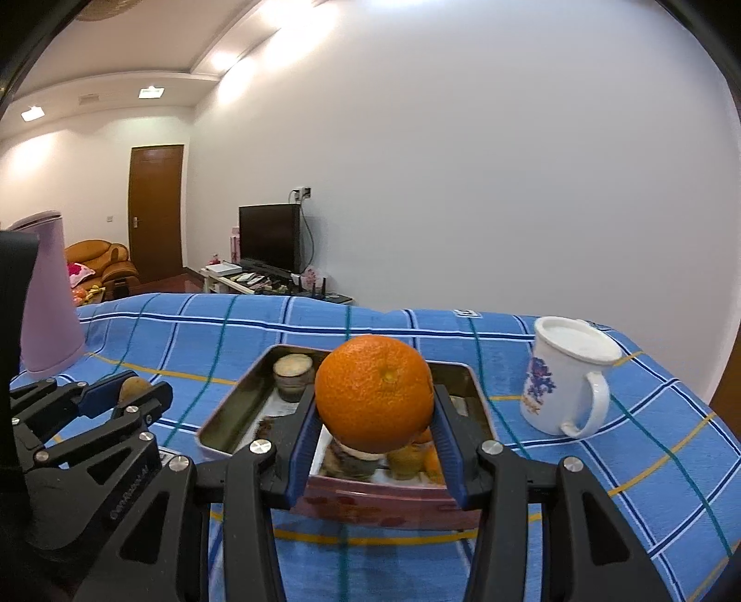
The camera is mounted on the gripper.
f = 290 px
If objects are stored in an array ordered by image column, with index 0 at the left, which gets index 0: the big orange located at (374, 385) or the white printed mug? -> the big orange
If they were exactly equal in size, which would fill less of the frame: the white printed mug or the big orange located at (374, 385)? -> the white printed mug
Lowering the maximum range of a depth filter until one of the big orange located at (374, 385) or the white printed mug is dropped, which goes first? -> the white printed mug
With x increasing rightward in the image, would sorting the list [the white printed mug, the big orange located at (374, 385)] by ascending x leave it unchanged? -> no
